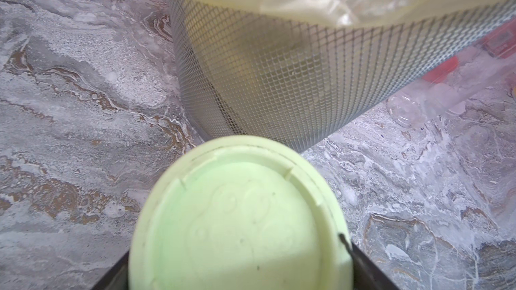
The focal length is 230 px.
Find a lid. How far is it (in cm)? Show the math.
Pixel: (237, 239)
Opposite edges: (134, 232), (348, 232)
Size in the image = 348 - 134 = 214 px
Real size ≈ 7.3 cm
Depth = focal length × real size / size in the image = 230 × 7.3 / 214 = 7.8 cm
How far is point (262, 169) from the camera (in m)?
0.09
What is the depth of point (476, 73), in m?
0.44
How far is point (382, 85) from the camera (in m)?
0.12
